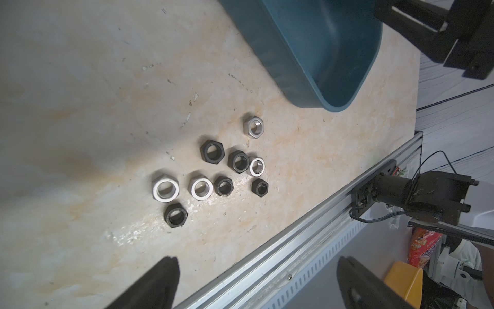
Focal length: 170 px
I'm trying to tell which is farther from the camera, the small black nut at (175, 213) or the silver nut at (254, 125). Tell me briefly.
The silver nut, I'd say.
